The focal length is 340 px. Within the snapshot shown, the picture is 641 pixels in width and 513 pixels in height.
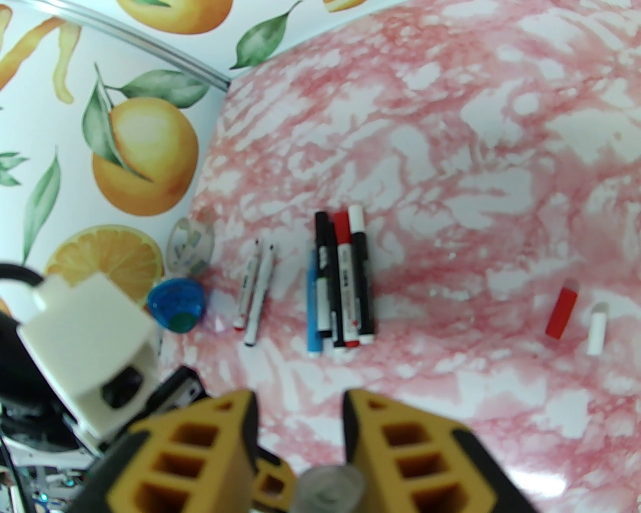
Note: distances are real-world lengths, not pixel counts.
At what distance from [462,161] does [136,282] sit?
0.679 meters

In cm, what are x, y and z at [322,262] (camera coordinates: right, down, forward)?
(2.4, 2.2, 36.3)

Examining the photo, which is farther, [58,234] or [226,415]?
[58,234]

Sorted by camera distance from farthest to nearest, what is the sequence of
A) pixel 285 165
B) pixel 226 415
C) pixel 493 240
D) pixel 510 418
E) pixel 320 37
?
pixel 320 37, pixel 285 165, pixel 493 240, pixel 510 418, pixel 226 415

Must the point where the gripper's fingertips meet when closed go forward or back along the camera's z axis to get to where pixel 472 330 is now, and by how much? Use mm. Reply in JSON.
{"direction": "forward", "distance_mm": 154}

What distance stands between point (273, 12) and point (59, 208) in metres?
0.577

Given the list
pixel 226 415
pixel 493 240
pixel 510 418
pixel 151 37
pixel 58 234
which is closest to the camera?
pixel 226 415

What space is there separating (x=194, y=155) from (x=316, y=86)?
398 mm

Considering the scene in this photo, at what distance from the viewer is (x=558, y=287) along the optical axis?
7.79 inches

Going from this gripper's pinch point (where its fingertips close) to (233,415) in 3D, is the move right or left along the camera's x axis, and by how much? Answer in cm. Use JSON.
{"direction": "left", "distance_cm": 1.9}

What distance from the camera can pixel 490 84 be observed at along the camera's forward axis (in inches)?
10.76

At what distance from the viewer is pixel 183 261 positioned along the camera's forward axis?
1.861ft

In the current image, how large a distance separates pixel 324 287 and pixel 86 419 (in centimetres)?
29.5

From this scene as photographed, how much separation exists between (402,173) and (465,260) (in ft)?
0.386

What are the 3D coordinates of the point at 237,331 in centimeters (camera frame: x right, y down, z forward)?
(-8.9, 12.5, 45.2)

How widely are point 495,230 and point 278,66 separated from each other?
51.3cm

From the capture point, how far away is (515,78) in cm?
25.2

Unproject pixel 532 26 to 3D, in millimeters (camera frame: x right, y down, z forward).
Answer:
(261, -243, 235)

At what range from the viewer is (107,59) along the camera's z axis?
57.1 centimetres

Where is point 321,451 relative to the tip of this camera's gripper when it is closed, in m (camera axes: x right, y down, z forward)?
(0.020, 0.182, 0.223)

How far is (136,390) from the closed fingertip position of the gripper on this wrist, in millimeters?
59

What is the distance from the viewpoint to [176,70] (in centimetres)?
69.6

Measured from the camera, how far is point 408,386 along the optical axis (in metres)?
0.270

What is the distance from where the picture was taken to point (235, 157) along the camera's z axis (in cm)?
59.6

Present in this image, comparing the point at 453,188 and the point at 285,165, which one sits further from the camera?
the point at 285,165

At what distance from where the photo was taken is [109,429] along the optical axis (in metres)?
0.086

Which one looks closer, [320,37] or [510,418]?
[510,418]
